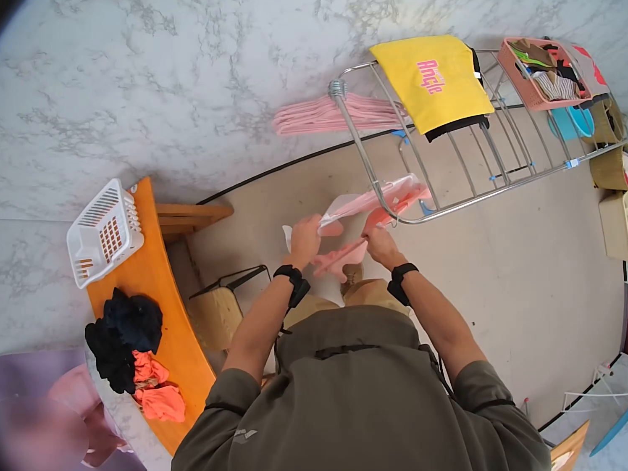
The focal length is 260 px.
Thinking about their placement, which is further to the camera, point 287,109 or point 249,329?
point 287,109

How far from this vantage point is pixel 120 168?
2.364ft

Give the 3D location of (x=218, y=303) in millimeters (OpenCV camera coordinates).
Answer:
(-407, 281, 1021)

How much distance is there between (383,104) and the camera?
0.702 meters

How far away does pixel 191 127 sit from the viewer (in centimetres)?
72.6

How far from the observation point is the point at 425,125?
1.828ft

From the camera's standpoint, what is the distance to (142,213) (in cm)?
73.7

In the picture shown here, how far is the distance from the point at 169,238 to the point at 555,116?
1877 mm

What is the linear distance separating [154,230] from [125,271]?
8.78 inches

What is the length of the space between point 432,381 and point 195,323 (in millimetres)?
1075

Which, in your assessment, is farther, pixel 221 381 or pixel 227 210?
pixel 227 210

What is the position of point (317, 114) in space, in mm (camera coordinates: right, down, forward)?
(4, -353, 698)

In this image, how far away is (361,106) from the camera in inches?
26.74

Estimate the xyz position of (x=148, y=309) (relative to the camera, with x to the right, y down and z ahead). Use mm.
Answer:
(-593, 254, 754)

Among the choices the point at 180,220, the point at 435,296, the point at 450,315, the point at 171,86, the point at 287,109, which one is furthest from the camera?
the point at 180,220

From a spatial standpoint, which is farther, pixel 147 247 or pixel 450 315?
pixel 147 247

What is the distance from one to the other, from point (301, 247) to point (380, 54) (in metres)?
0.545

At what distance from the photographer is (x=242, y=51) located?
19.69 inches

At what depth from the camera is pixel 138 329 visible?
0.691 m

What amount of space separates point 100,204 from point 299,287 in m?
0.776

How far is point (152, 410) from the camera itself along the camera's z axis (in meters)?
0.625

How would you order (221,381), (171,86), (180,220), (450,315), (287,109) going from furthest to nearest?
(180,220), (287,109), (171,86), (450,315), (221,381)

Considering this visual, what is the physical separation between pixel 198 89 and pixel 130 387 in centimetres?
102.9
